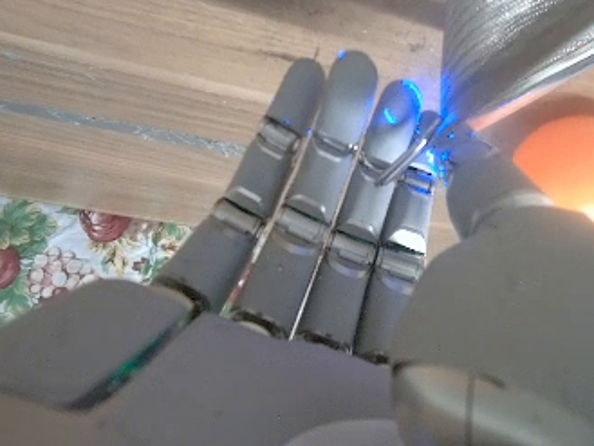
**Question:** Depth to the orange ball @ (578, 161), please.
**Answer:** 19.8 cm

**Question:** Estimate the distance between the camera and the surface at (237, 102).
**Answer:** 29.0 cm

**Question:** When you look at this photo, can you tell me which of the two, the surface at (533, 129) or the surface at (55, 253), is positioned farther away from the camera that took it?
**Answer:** The surface at (55, 253)

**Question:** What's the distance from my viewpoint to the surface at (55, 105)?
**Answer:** 34.4 cm

